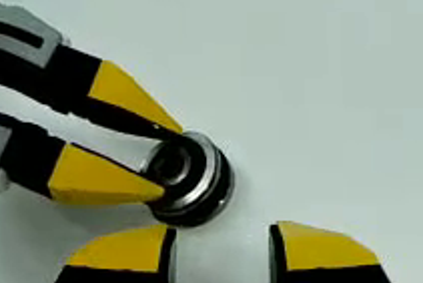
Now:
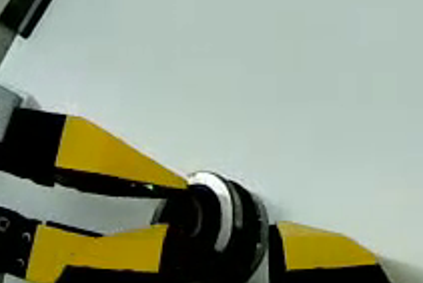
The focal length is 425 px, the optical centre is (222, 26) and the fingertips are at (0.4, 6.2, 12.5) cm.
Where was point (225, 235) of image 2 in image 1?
[204, 183]
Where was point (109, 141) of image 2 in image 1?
[132, 86]
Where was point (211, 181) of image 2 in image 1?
[202, 141]
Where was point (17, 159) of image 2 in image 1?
[46, 87]
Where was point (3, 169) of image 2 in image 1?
[27, 94]
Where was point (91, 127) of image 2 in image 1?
[120, 72]
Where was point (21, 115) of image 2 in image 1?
[61, 50]
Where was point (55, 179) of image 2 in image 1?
[73, 110]
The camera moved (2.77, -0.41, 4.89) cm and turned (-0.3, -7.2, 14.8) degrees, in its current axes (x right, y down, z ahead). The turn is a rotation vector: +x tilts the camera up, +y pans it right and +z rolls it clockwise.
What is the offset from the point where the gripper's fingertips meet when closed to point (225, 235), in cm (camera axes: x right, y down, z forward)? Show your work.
Match in image 1: (204, 183)
Lens distortion: large, but it mostly cancels out here
Corrected for the turn = (204, 183) rotated by (0.3, 7.2, -14.8) degrees = (298, 174)
Disparity in x = 298 − 225 = 73 px
Pixels from centre = 298 − 222 = 76 px
Depth = (focal length × move right − pixels from centre × move ahead) / disparity = (425 × 2.77 − 76 × 4.89) / 73 = (1177.25 − 371.64) / 73 = 805.61 / 73 = 11.0 cm
Right of the camera ≈ 0.1 cm
Down from the camera ≈ 5.9 cm
From the fingertips = (right, down, depth) − fingertips = (0.1, 5.9, 11.0) − (0.4, 6.2, 12.5) = (-0.3, -0.3, -1.5) cm
Between the fingers? yes
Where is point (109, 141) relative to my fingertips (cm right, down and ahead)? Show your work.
Match in image 1: (132, 86)
Lens distortion: small
Corrected for the turn = (132, 86) rotated by (0.3, 7.2, -14.8) degrees = (204, 97)
Disparity in x = 204 − 109 = 95 px
Pixels from centre = 204 − 222 = -18 px
Depth = (focal length × move right − pixels from centre × move ahead) / disparity = (425 × 2.77 − (-18) × 4.89) / 95 = (1177.25 − (-88.02)) / 95 = 1265.27 / 95 = 13.3 cm
Right of the camera ≈ -3.8 cm
Down from the camera ≈ 3.8 cm
From the fingertips = (right, down, depth) − fingertips = (-3.8, 3.8, 13.3) − (0.4, 6.2, 12.5) = (-4.2, -2.4, 0.8) cm
Between the fingers? no
